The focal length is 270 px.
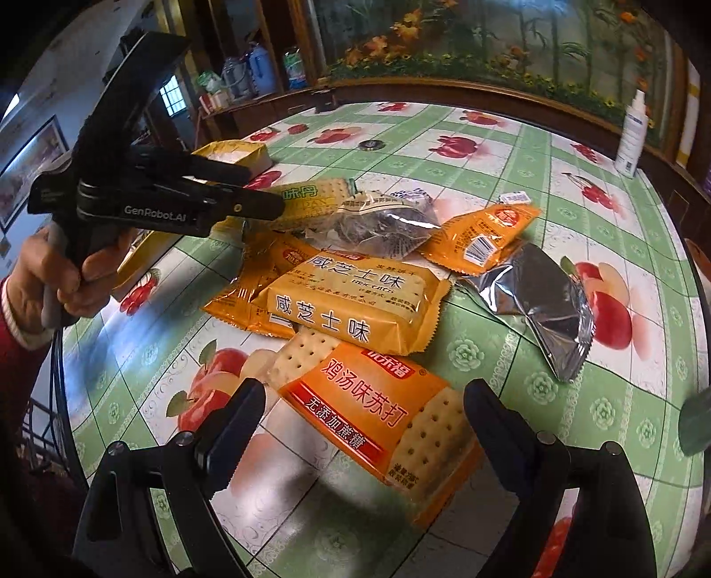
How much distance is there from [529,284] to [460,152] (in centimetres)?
25.1

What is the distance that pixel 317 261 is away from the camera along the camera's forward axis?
167 millimetres

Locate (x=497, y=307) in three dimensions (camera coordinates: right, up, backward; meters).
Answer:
(0.078, -0.001, -0.145)

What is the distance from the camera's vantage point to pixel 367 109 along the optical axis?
0.493 m

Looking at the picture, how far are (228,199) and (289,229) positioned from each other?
0.256 feet

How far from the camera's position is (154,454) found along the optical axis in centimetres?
5.8

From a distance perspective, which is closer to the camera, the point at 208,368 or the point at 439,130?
the point at 208,368

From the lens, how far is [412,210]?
0.544 ft

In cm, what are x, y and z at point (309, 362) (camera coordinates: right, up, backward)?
(-2.8, -2.9, -13.7)

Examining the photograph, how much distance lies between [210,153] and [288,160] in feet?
0.622

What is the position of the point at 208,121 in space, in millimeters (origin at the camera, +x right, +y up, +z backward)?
(-1225, 1463, -1542)

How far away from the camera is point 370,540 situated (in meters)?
0.095

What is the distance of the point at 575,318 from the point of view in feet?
0.409

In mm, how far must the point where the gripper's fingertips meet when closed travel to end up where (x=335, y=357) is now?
20

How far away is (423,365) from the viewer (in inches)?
5.80

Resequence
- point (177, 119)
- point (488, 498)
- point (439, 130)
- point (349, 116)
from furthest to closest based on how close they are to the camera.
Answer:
point (177, 119)
point (349, 116)
point (439, 130)
point (488, 498)

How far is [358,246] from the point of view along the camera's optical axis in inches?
6.96

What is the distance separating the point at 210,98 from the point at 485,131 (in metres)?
2.035

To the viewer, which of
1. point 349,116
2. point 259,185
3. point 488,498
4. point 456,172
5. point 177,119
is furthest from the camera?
point 177,119

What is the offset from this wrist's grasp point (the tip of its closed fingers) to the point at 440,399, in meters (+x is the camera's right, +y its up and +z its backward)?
(0.034, -0.006, 0.013)

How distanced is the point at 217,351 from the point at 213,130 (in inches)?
90.29

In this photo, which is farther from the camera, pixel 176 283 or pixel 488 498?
pixel 176 283

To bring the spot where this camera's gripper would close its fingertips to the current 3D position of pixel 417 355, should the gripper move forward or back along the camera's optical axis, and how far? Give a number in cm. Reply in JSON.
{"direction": "forward", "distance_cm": 2.3}

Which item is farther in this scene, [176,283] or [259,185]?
[259,185]

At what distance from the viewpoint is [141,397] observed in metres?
0.155

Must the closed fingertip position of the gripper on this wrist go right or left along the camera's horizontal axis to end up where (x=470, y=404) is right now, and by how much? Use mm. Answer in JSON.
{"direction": "right", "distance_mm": 41}

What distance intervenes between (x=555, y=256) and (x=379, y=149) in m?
0.266
